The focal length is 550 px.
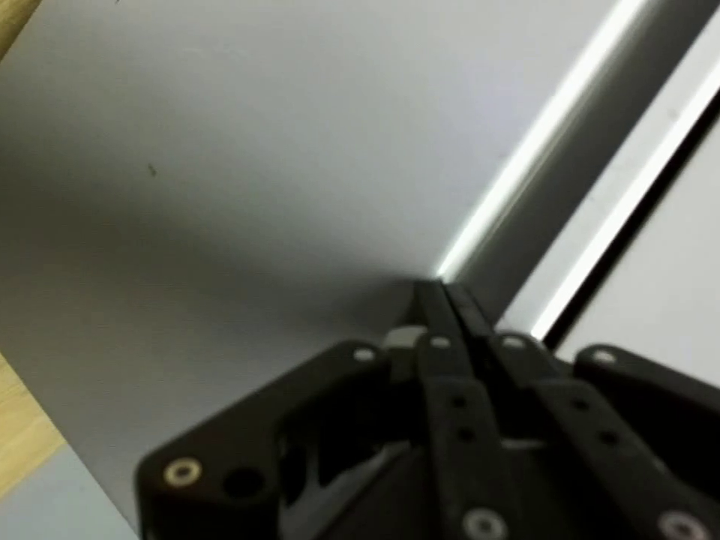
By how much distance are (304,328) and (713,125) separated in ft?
0.47

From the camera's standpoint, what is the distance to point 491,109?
0.536 feet

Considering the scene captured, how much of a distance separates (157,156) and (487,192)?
0.11 metres

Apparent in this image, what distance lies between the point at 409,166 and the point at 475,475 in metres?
0.10

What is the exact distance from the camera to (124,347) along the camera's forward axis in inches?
7.47

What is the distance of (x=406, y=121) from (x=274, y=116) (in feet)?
0.14

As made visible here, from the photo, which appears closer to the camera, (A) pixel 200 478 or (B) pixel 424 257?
(A) pixel 200 478

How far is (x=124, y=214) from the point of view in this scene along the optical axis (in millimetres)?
186

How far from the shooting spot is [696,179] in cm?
18.0

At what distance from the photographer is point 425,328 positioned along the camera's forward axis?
0.14 metres

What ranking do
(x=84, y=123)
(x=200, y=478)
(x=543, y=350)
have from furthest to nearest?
(x=84, y=123) → (x=543, y=350) → (x=200, y=478)

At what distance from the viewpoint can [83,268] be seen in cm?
19.0

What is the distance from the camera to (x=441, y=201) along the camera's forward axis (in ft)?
0.55

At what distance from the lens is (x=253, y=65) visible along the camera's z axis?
0.570ft

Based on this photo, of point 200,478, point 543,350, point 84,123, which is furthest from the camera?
point 84,123

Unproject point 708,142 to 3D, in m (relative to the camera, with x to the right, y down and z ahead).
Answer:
(0.109, -0.040, 0.178)

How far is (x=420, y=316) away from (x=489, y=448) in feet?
0.20

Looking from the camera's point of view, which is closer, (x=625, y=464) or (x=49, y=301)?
(x=625, y=464)

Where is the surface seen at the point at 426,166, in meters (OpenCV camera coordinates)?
(0.020, -0.031, 0.168)

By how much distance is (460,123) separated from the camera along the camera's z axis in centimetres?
16.5

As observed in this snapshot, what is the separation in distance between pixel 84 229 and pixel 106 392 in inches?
2.30

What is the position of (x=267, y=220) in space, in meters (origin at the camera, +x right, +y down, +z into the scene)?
(-0.030, -0.016, 0.177)
